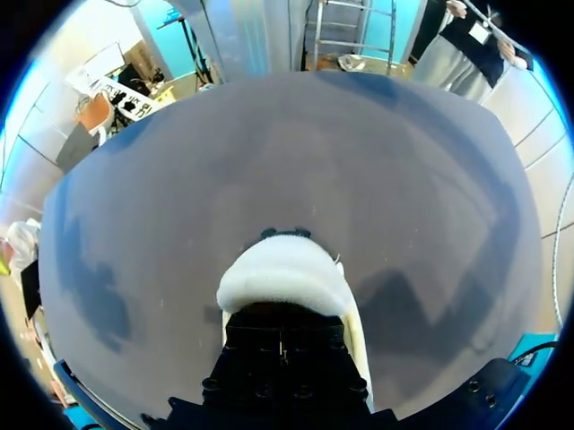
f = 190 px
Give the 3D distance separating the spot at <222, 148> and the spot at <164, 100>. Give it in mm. 2004 mm
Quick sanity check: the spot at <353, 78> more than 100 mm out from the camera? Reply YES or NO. YES
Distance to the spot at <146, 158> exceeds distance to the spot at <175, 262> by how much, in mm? 42 mm
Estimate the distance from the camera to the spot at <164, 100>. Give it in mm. 1368 mm
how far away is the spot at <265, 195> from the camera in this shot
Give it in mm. 187 mm
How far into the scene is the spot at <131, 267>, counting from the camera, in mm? 171 mm
